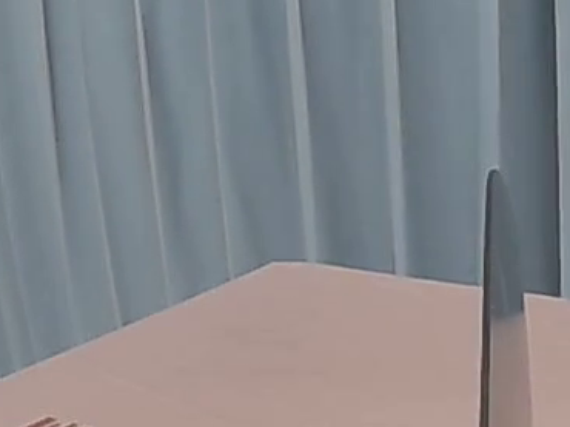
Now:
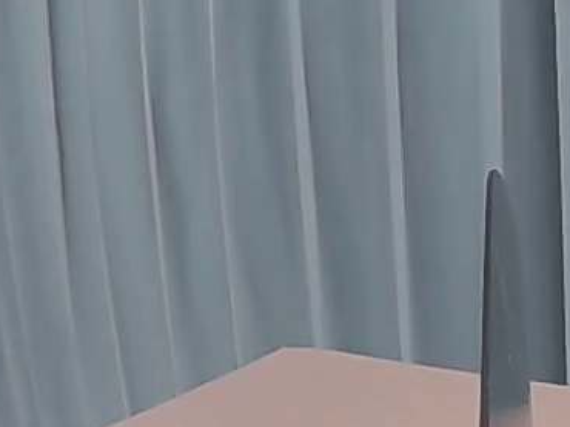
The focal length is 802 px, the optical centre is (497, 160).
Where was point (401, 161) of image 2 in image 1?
[395, 81]
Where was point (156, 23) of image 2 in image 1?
out of view
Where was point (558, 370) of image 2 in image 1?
[552, 283]
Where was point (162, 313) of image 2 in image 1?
[155, 240]
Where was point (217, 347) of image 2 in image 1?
[210, 269]
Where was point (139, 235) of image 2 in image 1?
[132, 162]
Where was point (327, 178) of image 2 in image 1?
[320, 100]
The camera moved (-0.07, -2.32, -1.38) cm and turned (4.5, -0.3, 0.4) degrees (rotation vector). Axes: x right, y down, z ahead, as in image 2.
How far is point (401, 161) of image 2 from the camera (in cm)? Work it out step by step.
Same point in image 1: (395, 81)
Lens distortion: small
Without the rotation = (395, 81) rotated by (-4.5, 0.3, -0.4) degrees = (399, 145)
Parallax in y = 145 − 161 = -16 px
Pixels from centre = 145 − 160 = -15 px
Depth = (focal length × move down − pixels from centre × move ahead) ÷ parallax = (802 × (-2.32) − (-15) × (-1.38)) ÷ (-16) = (-1860.64 − 20.7) ÷ (-16) = -1881.34 ÷ (-16) = 117.6 cm
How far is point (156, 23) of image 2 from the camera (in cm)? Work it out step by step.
Same point in image 1: out of view, so can't triangulate
Depth ≈ 146.4 cm
